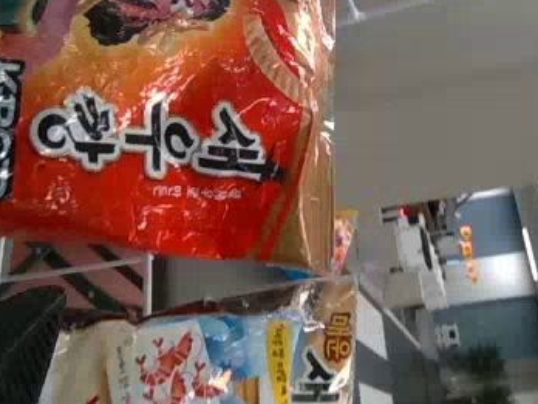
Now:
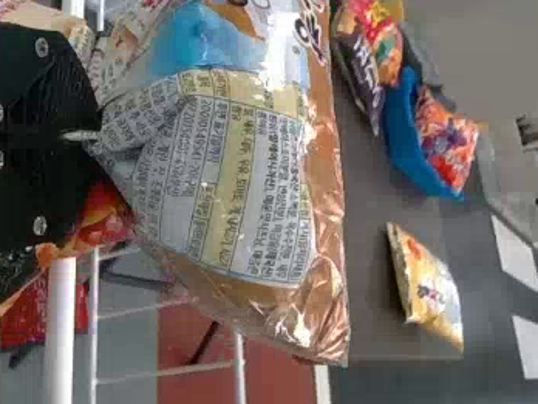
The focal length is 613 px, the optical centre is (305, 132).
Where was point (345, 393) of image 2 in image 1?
out of view
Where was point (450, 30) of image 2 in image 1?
[336, 127]
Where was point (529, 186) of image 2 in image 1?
[385, 255]
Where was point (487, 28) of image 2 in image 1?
[370, 130]
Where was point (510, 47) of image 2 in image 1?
[389, 148]
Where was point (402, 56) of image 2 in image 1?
hidden
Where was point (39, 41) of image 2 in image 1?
moved
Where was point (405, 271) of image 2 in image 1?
hidden
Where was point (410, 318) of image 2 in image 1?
out of view
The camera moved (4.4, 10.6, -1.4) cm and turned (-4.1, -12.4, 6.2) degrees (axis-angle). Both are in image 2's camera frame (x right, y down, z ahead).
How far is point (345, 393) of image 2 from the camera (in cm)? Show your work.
Same point in image 1: out of view, so can't triangulate
Depth by eye ≈ 248.7 cm
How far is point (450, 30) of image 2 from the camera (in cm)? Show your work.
Same point in image 1: (336, 127)
Lens distortion: small
Without the rotation = (336, 127) rotated by (4.1, 12.4, -6.2) degrees = (470, 71)
Parallax in y = 71 − 30 = 41 px
Pixels from centre = 71 − 132 = -61 px
Depth = (focal length × move down − pixels from centre × move ahead) / parallax = (613 × 10.6 − (-61) × (-1.4)) / 41 = (6497.8 − 85.4) / 41 = 6412.4 / 41 = 156.4 cm
